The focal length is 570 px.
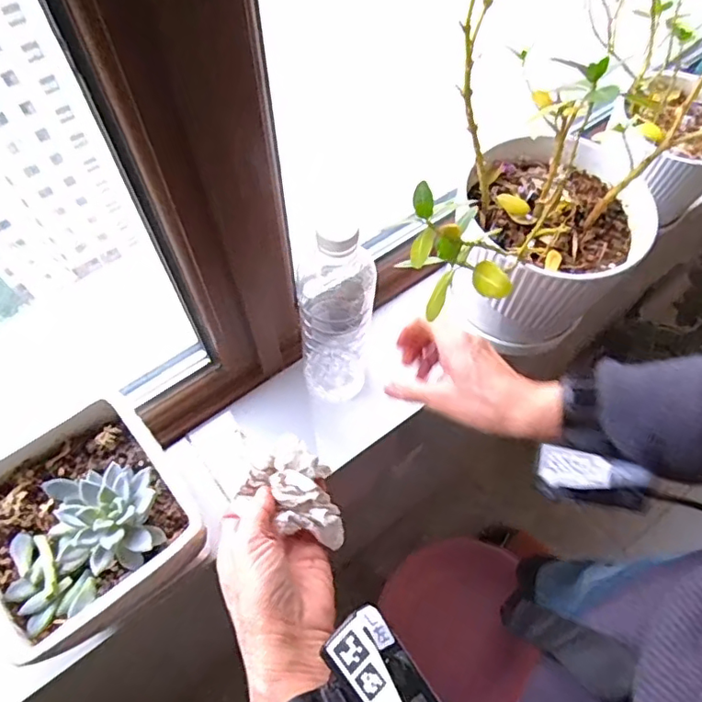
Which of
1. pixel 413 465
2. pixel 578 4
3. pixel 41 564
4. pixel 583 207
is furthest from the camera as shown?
pixel 413 465

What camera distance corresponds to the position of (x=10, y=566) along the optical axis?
410mm

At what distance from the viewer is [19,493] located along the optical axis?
43.3cm

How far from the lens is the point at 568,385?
0.409 metres

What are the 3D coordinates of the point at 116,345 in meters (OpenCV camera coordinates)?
(-0.284, -0.006, 0.693)

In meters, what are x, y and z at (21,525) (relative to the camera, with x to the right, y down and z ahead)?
(-0.245, 0.130, 0.426)

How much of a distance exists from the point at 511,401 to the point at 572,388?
44mm

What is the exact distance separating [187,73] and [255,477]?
257mm

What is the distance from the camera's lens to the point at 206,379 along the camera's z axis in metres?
0.560

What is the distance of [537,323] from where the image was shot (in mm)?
561

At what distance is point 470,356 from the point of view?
44.4 cm

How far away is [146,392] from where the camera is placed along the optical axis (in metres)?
0.535

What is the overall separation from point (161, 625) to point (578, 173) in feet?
3.791

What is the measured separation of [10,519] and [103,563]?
9.1 cm

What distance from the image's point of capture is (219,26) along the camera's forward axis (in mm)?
279

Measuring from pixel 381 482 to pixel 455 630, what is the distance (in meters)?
0.314

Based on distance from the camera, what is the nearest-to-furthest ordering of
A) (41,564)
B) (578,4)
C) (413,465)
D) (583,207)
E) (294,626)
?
(294,626) → (41,564) → (578,4) → (583,207) → (413,465)

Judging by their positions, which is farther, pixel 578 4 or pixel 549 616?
pixel 578 4

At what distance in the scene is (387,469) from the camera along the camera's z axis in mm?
1212

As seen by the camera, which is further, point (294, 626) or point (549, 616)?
point (549, 616)

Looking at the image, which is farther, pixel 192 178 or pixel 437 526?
pixel 437 526

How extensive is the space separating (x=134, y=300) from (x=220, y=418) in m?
0.202

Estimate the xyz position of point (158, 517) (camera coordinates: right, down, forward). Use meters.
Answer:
(-0.147, 0.127, 0.436)
